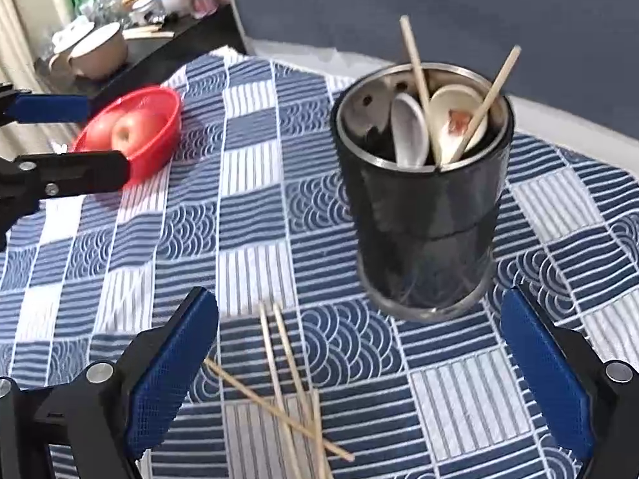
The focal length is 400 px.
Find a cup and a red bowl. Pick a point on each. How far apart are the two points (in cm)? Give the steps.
Cup: pixel (425, 222), depth: about 21.3 cm
Red bowl: pixel (153, 155), depth: about 43.4 cm
Difference in the image plane: about 28.6 cm
Depth difference = 43.4 - 21.3 = 22.1 cm
Straight-line distance = sqrt(difference in the image plane^2 + depth difference^2) = sqrt(28.6^2 + 22.1^2) = 36.1 cm
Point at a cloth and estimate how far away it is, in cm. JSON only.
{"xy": [439, 420], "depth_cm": 24.1}
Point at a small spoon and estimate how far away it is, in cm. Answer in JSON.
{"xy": [453, 103], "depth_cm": 25.2}
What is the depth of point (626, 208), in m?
0.330
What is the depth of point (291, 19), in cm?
61.4
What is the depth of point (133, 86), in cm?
58.9
